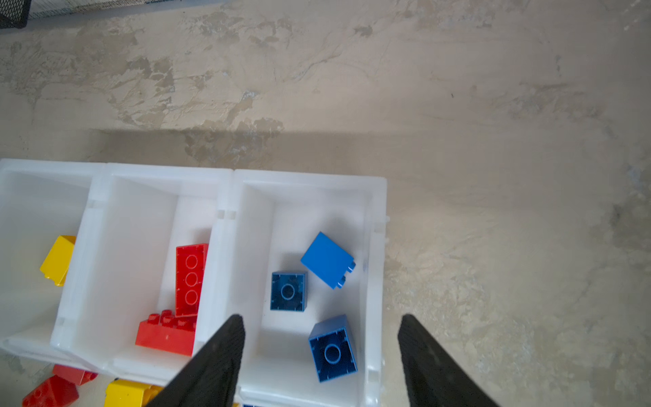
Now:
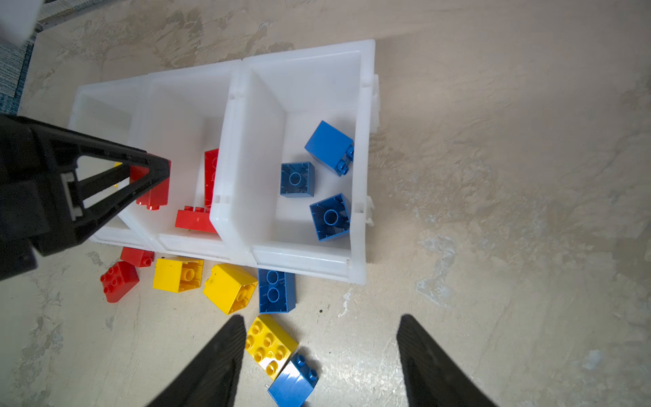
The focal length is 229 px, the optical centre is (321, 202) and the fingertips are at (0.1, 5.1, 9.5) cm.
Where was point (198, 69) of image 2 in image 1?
[176, 171]
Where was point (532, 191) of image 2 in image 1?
[521, 314]
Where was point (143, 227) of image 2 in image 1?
[93, 354]
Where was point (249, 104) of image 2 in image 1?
[240, 225]
